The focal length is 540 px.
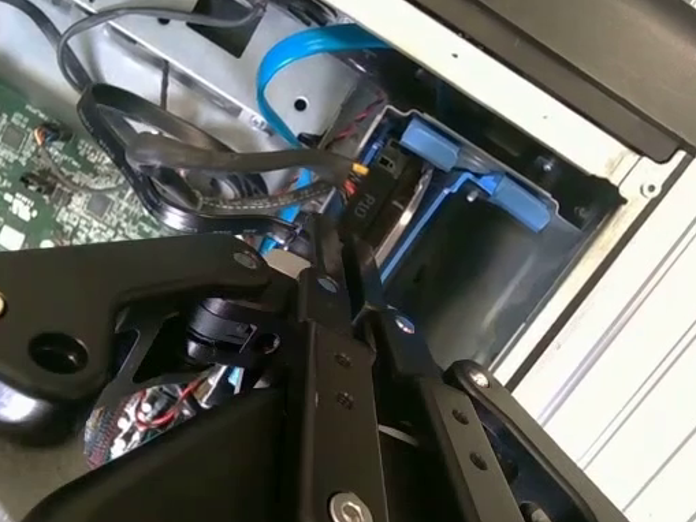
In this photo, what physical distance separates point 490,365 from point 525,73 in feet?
0.277

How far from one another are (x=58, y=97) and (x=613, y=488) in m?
0.410

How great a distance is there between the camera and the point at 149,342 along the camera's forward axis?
0.096 meters

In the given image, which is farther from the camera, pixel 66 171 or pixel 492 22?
pixel 66 171

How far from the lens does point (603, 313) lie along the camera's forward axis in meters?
0.322

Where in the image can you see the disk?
(405, 219)

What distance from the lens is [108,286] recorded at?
8.3cm

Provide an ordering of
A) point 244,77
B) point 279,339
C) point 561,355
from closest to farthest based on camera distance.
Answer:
point 279,339 → point 244,77 → point 561,355

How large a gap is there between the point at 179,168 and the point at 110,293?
81mm

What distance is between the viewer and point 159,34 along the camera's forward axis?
0.687 feet

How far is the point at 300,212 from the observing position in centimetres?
18.0

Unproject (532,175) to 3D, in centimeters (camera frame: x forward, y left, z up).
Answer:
(16.1, -5.3, 2.5)

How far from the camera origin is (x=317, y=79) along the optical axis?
21.2 centimetres

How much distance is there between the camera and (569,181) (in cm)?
15.8

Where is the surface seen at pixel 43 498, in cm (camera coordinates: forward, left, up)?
(6.0, 3.6, -2.8)

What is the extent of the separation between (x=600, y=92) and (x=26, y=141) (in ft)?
0.954

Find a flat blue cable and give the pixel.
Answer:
(304, 48)

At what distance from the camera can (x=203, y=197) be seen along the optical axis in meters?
0.165

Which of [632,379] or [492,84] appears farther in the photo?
[632,379]
